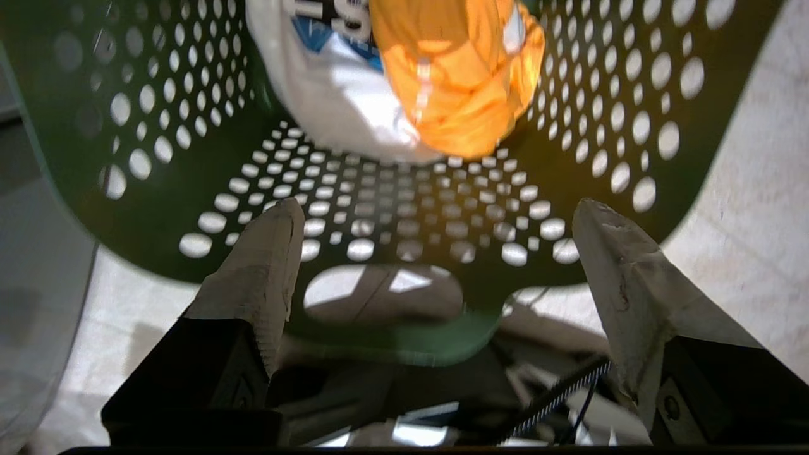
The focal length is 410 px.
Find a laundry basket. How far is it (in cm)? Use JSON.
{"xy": [175, 149], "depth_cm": 34.6}
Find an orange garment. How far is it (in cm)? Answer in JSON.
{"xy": [464, 84], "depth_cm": 38.7}
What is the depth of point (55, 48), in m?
0.237
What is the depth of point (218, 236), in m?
0.324
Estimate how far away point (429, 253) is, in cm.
31.8
